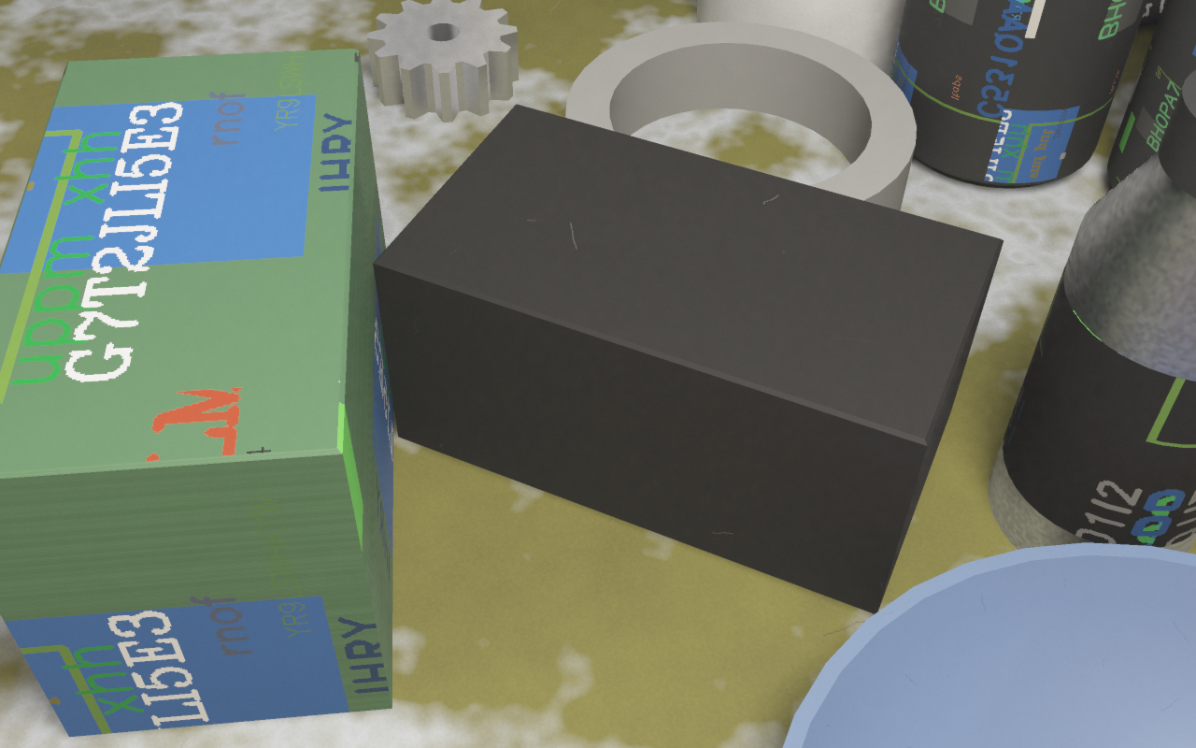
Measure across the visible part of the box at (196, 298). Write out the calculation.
Physical span ≈ 14.3 cm
Opposite edges: (196, 56), (196, 725)
Apparent span = 725 − 56 = 669 px
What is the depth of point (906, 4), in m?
0.379
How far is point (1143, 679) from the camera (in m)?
0.251
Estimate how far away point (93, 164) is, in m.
0.257
